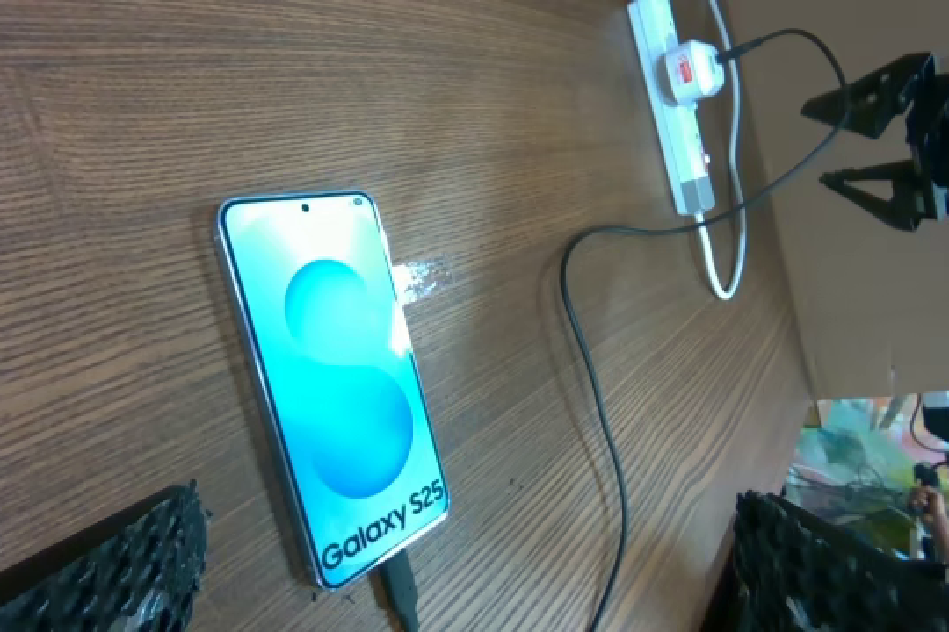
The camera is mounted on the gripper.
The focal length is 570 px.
Question: If the phone were moved to exactly where the white plug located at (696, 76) is, would it look smaller in the photo?
Answer: Yes.

Question: Would the claim 'the white plug sits to the left of the phone from the camera's view' be accurate?
Answer: No.

Question: Would the phone have to shift right in the image to move horizontally toward the white plug?
Answer: Yes.

Question: If a portrait-mode effect kept the foreground crisp and blurred the background, which of the white plug or the phone would end up blurrier?
Answer: The white plug.

Question: Were the photo printed and hung upside down on a wall, which of the white plug or the phone would be seen nearer the ceiling?
Answer: The phone.

